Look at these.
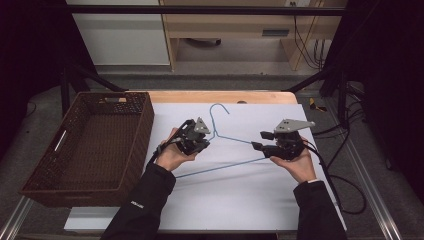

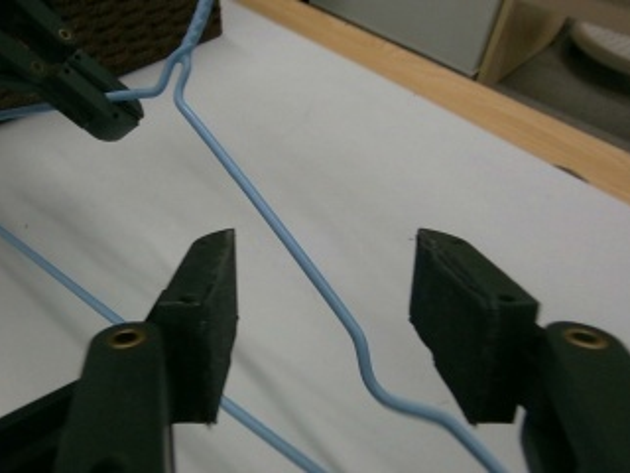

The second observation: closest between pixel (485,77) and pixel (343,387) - pixel (343,387)
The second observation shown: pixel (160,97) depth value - 394 millimetres
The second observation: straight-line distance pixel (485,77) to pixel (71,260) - 1444 millimetres
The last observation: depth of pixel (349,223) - 304 millimetres
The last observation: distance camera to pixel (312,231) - 297 millimetres
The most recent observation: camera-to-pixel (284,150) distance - 351 millimetres
